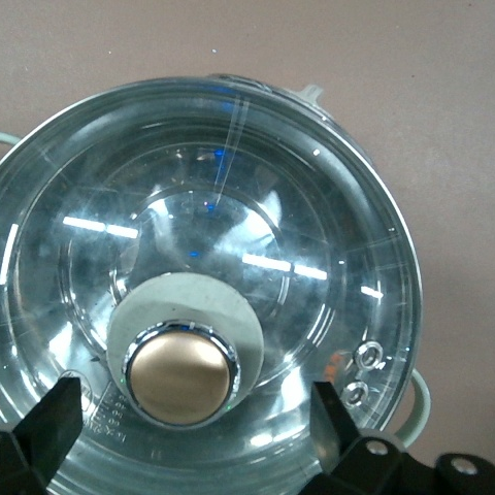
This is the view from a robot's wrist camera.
- shift to point the jaws at the round lid knob at pixel (178, 371): 5 millimeters left, then 21 millimeters up.
- the round lid knob at pixel (178, 371) distance from viewpoint: 144 millimeters.
